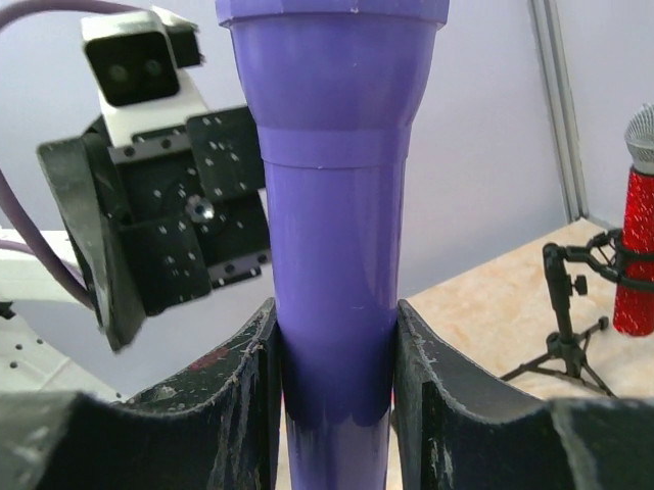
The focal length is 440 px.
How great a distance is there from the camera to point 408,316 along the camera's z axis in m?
0.122

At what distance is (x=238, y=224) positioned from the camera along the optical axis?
10.57 inches

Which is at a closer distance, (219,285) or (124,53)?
(124,53)

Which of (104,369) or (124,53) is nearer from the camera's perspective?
(124,53)

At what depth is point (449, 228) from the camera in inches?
32.49

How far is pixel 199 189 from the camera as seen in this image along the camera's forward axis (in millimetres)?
261

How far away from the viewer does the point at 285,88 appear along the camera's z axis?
87 millimetres

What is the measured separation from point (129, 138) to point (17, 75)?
20.34 inches

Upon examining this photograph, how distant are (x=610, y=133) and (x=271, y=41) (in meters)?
0.772

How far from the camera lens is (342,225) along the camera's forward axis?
9.8 centimetres

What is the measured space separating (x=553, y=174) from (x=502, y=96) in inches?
7.54

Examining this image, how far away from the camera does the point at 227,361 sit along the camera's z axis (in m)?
0.092

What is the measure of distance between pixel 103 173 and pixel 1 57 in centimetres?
53.2

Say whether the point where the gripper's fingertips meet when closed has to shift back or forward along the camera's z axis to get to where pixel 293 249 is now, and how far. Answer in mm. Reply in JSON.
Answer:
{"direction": "back", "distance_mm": 45}

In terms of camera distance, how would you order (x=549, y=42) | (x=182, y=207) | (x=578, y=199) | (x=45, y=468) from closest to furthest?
(x=45, y=468) < (x=182, y=207) < (x=549, y=42) < (x=578, y=199)

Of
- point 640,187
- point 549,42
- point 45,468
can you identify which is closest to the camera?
point 45,468

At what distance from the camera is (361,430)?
0.391 ft

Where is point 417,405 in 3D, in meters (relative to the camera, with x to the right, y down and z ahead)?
(0.018, 0.032, 0.086)

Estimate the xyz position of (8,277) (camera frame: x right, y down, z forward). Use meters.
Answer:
(-0.267, 0.027, 0.384)

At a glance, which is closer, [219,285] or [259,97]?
[259,97]

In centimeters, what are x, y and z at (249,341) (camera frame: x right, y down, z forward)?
(-1.8, 2.3, 10.4)

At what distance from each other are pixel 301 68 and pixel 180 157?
0.191 meters

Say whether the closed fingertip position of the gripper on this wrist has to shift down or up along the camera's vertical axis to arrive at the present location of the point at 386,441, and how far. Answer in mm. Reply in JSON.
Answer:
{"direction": "down", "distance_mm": 38}

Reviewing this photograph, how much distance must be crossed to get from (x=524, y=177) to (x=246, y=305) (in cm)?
57.2

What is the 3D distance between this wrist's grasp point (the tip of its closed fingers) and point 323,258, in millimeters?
51

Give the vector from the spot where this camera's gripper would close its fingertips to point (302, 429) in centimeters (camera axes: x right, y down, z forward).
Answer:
(-1.2, 3.0, -2.6)

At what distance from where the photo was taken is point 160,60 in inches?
9.31
